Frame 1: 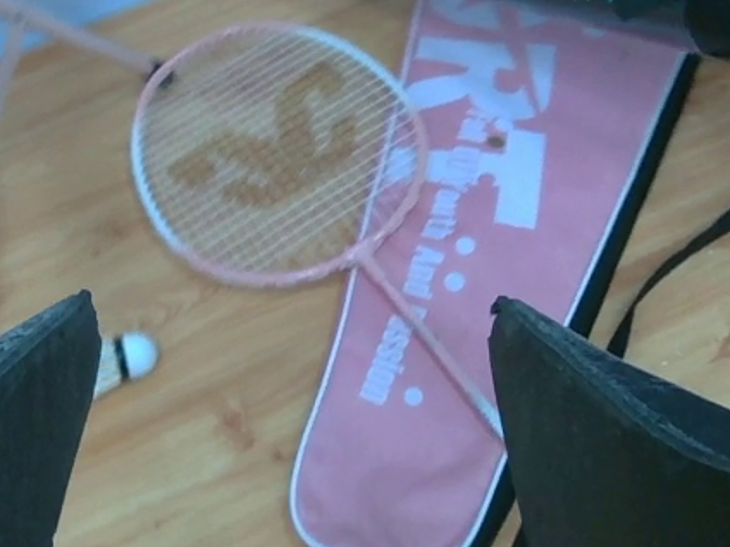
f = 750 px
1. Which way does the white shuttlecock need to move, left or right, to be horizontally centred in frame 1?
right
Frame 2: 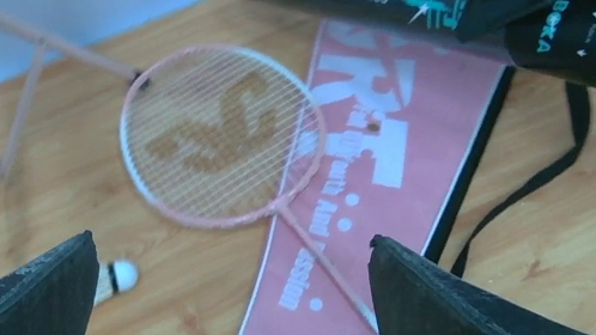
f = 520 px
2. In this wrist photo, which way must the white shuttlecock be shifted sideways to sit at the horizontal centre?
right
